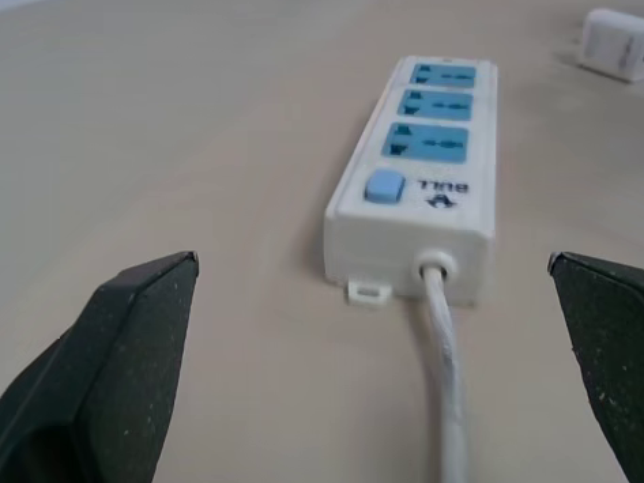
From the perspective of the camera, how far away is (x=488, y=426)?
0.134 meters

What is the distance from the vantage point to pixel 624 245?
19.4 cm

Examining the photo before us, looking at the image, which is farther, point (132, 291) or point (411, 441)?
point (411, 441)

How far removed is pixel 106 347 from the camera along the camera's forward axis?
65 millimetres

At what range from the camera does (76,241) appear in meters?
0.205

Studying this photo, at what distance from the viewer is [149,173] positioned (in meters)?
0.246

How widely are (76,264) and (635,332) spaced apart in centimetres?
17.8

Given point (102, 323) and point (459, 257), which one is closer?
point (102, 323)

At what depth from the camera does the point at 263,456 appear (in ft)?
0.420

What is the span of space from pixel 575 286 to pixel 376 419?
0.065 m

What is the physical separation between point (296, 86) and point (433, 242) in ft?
0.647

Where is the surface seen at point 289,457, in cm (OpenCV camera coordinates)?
(-0.8, 5.2, 12.8)

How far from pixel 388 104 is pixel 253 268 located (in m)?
0.090

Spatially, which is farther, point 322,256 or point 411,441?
point 322,256

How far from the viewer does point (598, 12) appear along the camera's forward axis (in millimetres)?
321

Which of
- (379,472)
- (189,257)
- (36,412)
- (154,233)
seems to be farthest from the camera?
(154,233)

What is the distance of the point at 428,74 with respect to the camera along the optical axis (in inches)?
9.64

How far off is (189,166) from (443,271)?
0.138 meters

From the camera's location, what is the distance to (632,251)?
0.631 ft

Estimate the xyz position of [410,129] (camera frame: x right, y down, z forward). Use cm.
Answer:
(3.3, -4.2, 20.2)

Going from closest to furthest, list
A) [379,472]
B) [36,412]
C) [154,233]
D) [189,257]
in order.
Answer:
1. [36,412]
2. [189,257]
3. [379,472]
4. [154,233]

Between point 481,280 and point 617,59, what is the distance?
0.239m

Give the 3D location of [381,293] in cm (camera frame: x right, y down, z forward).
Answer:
(1.9, 1.7, 17.2)
